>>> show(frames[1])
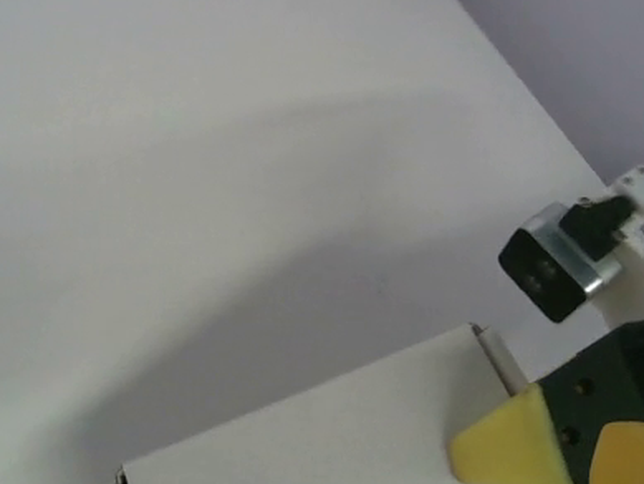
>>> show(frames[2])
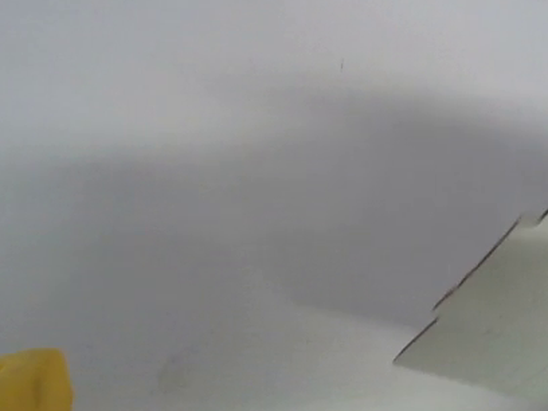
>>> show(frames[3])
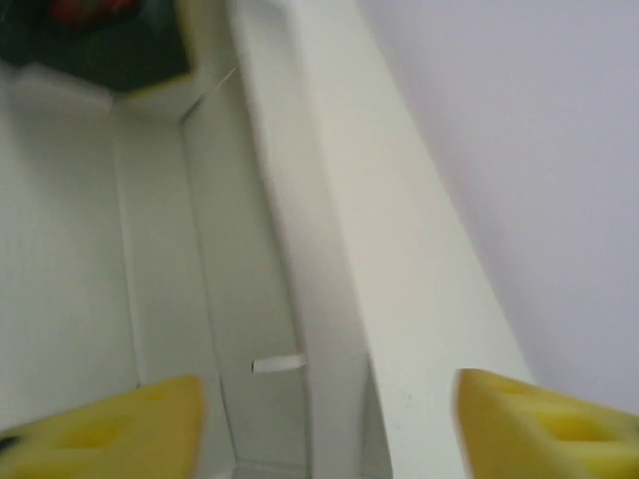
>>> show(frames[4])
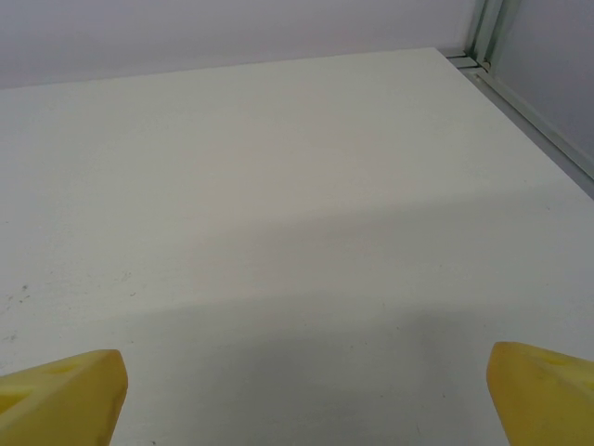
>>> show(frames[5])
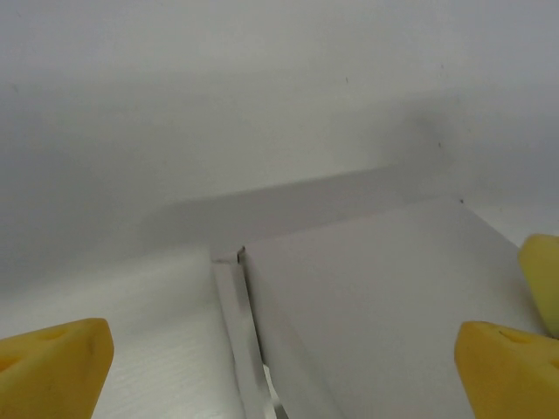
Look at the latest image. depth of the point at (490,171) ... 11.6 inches
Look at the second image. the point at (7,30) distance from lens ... 8.3 inches
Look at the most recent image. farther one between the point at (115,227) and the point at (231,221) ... the point at (231,221)
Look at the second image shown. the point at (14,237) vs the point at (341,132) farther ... the point at (341,132)
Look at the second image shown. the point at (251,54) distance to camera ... 8.9 inches
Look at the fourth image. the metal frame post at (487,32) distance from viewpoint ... 15.2 inches
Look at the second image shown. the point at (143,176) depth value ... 7.8 inches
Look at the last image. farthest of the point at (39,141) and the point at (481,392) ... the point at (39,141)
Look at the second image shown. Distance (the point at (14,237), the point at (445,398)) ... 6.2 inches
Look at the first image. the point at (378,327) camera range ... 15.5 inches
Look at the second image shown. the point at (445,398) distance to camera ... 7.3 inches
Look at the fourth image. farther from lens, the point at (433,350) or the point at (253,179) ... the point at (253,179)
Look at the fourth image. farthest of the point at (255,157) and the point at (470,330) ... the point at (255,157)
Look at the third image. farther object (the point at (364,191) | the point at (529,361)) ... the point at (529,361)
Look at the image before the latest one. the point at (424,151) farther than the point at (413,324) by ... 3.7 inches
